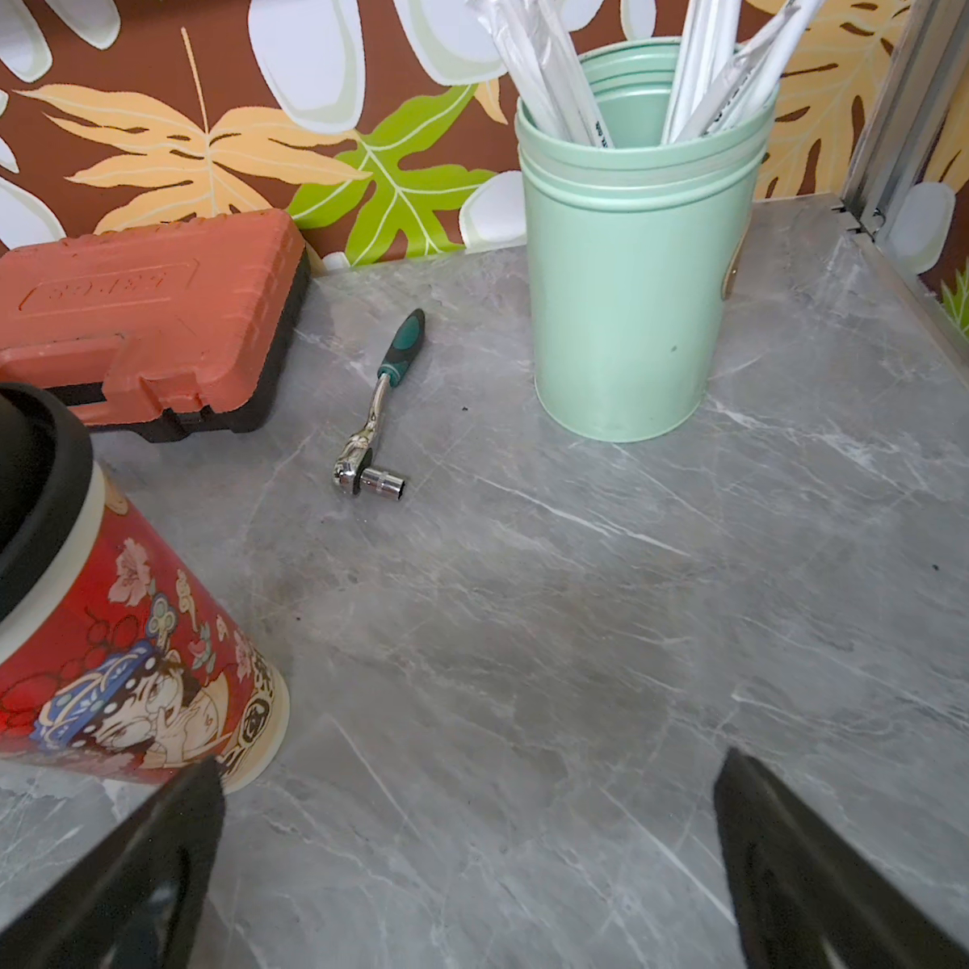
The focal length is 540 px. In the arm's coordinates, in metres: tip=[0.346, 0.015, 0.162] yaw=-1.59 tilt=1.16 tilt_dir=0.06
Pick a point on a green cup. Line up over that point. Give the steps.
Green cup: at (639, 210)
Where the gripper would land: (520, 888)
Offset right in the image ≈ 0.070 m
Offset up in the image ≈ 0.198 m
Image right, in the arm's axes = (cos(yaw), sin(yaw)) = (cos(-1.59), sin(-1.59)) = (-0.019, -1.000)
Image up, in the arm's axes = (-sin(yaw), cos(yaw)) = (1.000, -0.019)
Move = offset right · image right + offset up · image up = 0.070 · (-0.019, -1.000) + 0.198 · (1.000, -0.019) = (0.197, -0.074) m
Target = tip + move = (0.346, 0.015) + (0.197, -0.074) = (0.543, -0.059) m
Length of the move = √(0.197² + (-0.074)²) = 0.210 m
Lined up already (within 0.02 m)? 0.210 ≥ 0.02, so no
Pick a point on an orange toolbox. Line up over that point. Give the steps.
Orange toolbox: at (144, 320)
Where the gripper would land: (520, 888)
Offset right in the image ≈ -0.236 m
Offset up in the image ≈ 0.296 m
Image right, in the arm's axes = (cos(yaw), sin(yaw)) = (cos(-1.59), sin(-1.59)) = (-0.019, -1.000)
Image up, in the arm's axes = (-sin(yaw), cos(yaw)) = (1.000, -0.019)
Move = offset right · image right + offset up · image up = -0.236 · (-0.019, -1.000) + 0.296 · (1.000, -0.019) = (0.300, 0.230) m
Target = tip + move = (0.346, 0.015) + (0.300, 0.230) = (0.646, 0.245) m
Length of the move = √(0.300² + 0.230²) = 0.378 m
Lined up already (within 0.02 m)? 0.378 ≥ 0.02, so no
